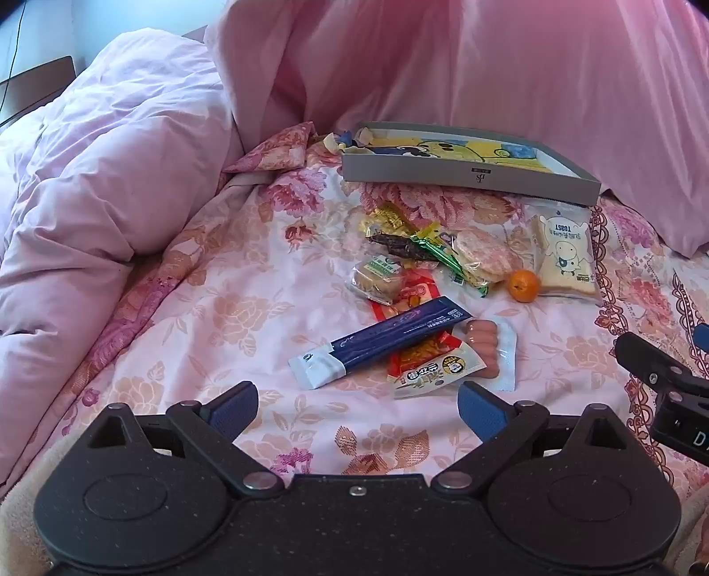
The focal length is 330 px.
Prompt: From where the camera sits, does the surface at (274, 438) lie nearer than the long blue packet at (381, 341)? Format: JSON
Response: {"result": true}

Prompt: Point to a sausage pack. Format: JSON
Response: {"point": [485, 348]}

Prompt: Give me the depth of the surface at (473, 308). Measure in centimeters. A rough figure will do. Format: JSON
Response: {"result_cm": 33}

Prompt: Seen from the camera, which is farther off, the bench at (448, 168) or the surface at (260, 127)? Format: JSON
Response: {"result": null}

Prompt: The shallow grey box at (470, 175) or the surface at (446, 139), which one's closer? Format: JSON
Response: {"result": "shallow grey box at (470, 175)"}

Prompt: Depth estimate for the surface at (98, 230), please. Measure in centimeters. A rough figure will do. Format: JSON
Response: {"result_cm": 26}

